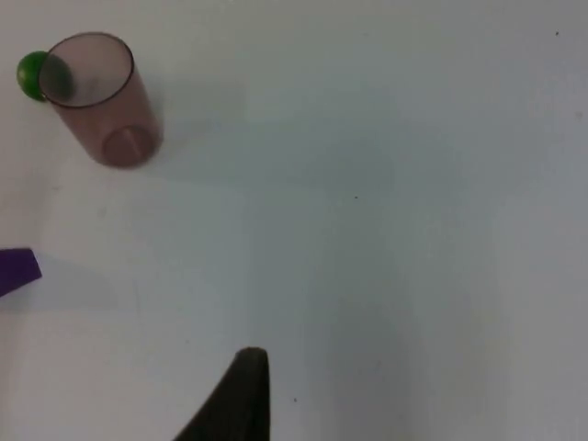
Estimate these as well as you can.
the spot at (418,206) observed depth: 45.7 cm
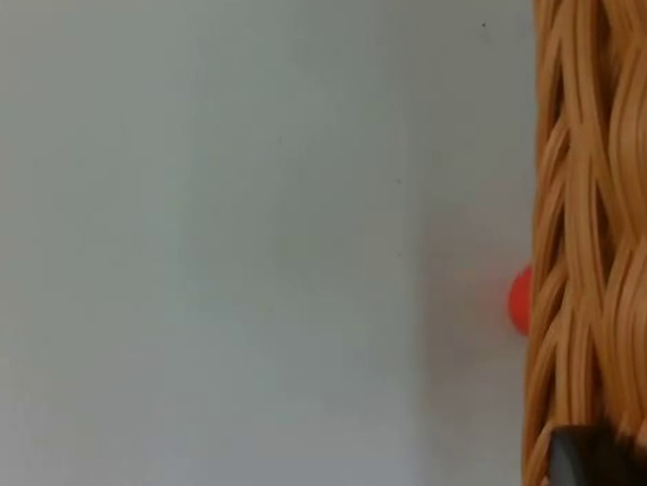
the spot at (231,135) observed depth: 27.3 cm
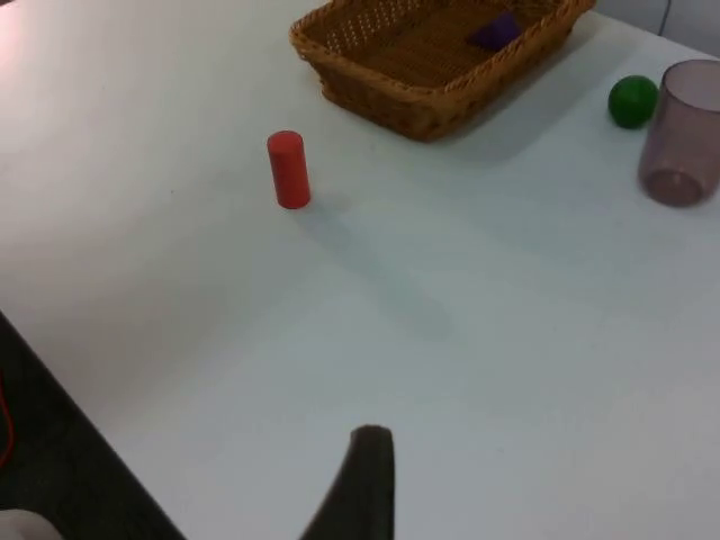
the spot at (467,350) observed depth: 48.0 cm
